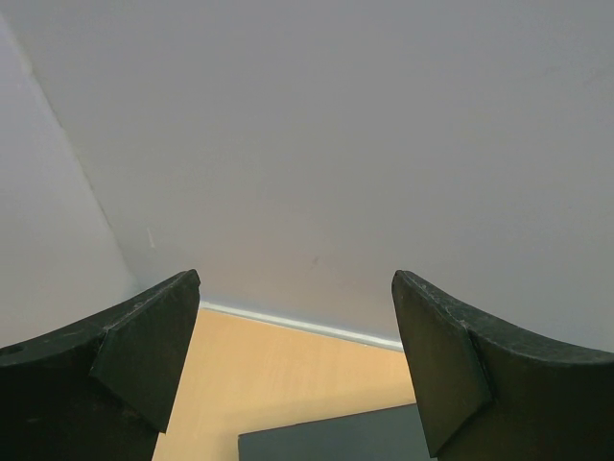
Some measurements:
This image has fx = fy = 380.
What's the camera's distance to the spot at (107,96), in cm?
The spot at (107,96) sits about 26.1 centimetres away.
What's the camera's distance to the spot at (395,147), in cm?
The spot at (395,147) sits about 25.2 centimetres away.
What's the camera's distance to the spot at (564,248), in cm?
The spot at (564,248) sits about 29.2 centimetres away.
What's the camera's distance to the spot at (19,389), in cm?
The spot at (19,389) sits about 5.9 centimetres away.
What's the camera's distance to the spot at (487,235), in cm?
The spot at (487,235) sits about 29.7 centimetres away.
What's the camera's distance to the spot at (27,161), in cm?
The spot at (27,161) sits about 26.7 centimetres away.
